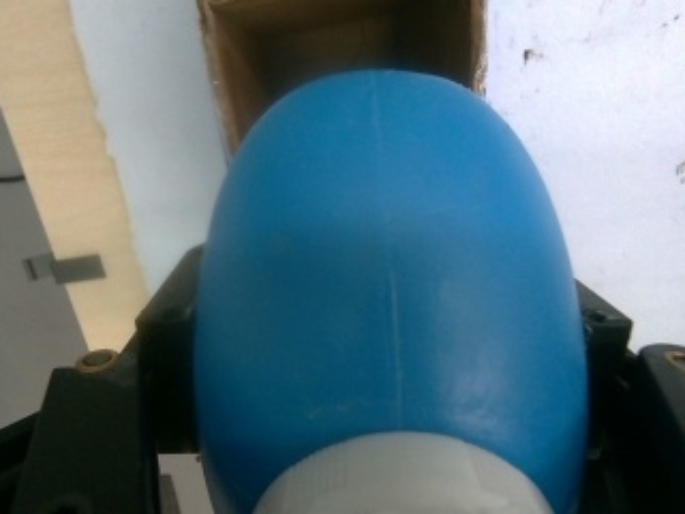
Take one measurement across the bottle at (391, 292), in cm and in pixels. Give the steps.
True size ≈ 6.2 cm
Edge pixels: (198, 292), (576, 292)
Size in the image = 576 − 198 = 378 px
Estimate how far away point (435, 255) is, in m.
0.067
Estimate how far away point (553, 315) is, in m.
0.070
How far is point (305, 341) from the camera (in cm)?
6.5
